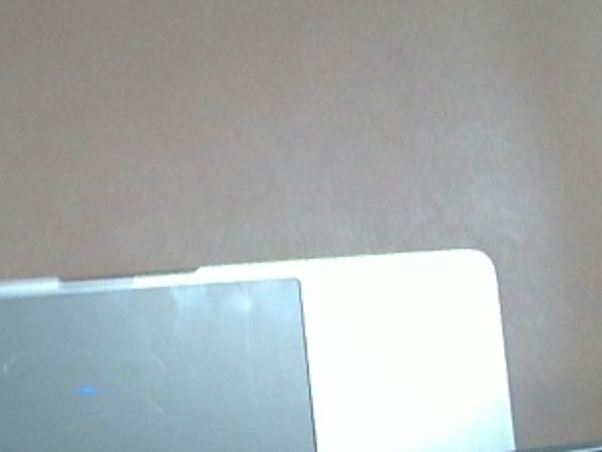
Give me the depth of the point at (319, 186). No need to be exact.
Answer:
326mm.
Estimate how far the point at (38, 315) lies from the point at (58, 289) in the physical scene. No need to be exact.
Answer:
12mm.
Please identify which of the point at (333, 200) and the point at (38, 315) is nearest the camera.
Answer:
The point at (38, 315).
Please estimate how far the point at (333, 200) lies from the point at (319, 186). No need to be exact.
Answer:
8mm.
